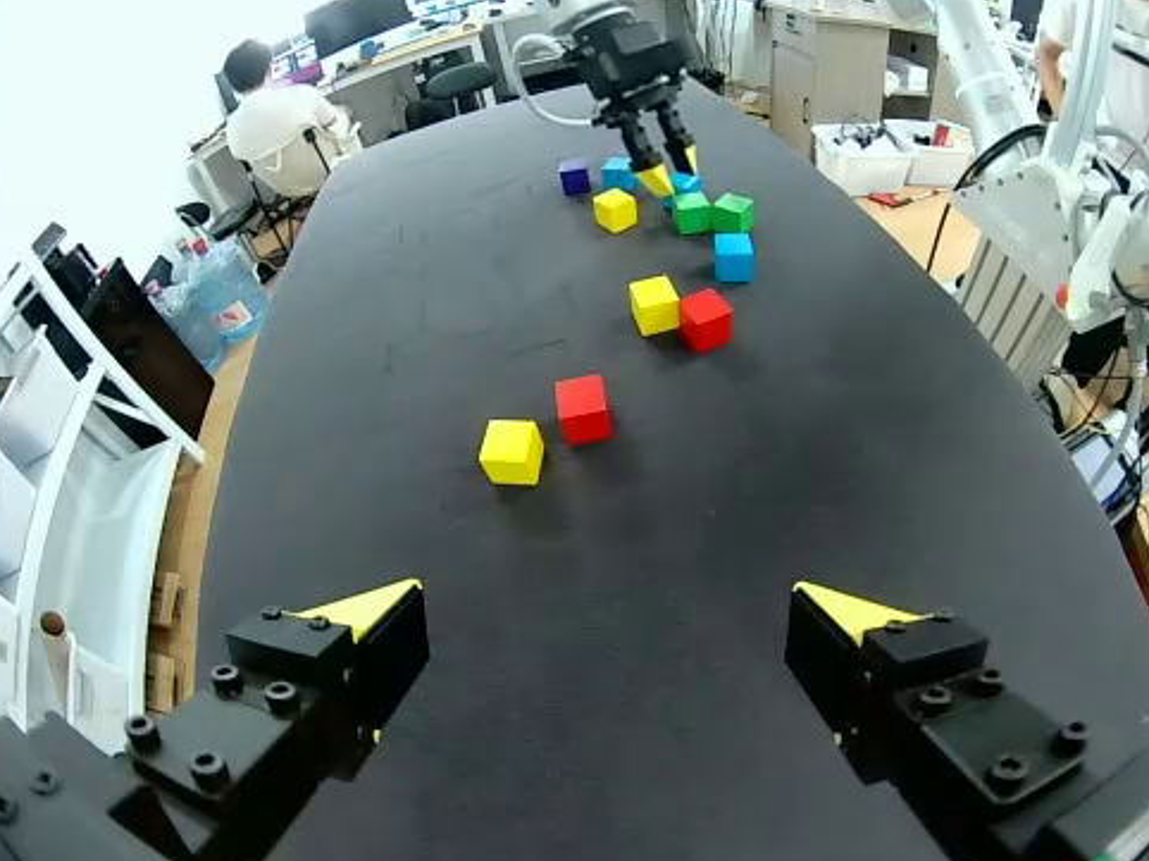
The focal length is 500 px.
<question>What's the depth to the green cube at (733,211)?
Options: 69 centimeters | 43 centimeters</question>
<answer>43 centimeters</answer>
<question>For my lab report, what is the width of the yellow cube at (516,444)? Round it.</question>
<answer>4 centimeters</answer>
<question>In this picture, how far from the camera is the red cube at (578,397)?
Options: 32 centimeters | 15 centimeters</question>
<answer>32 centimeters</answer>
<question>Now find how far the green cube at (733,211) is from the yellow cube at (516,444).
Options: 17 centimeters | 29 centimeters</question>
<answer>29 centimeters</answer>
